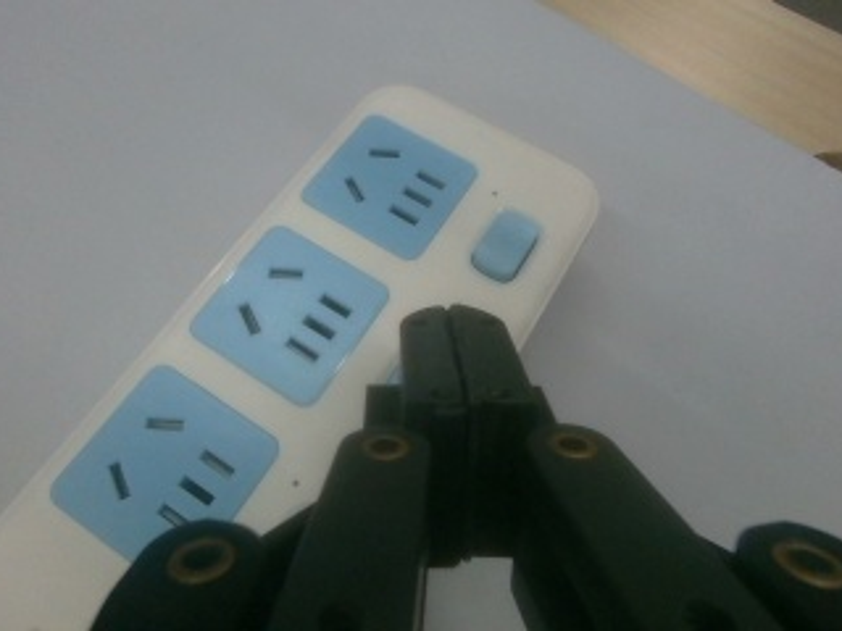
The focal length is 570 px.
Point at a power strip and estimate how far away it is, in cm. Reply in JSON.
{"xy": [430, 214], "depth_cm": 14.5}
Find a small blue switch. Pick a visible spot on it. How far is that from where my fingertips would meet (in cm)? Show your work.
Where the fingertips would meet: pixel (441, 348), depth ≈ 11.2 cm
Small blue switch: pixel (503, 248), depth ≈ 14.0 cm
Forward = object depth - fingertip depth = 14.0 - 11.2 = 2.8 cm
Right of the fingertips ≈ 1.7 cm
Down from the fingertips ≈ -2.3 cm
Straight-line distance = √(forward² + right² + down²) = √(2.8² + 1.7² + (-2.3)²) = 4.0 cm
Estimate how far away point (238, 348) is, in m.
0.128
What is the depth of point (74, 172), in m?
0.180
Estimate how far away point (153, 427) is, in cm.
12.1
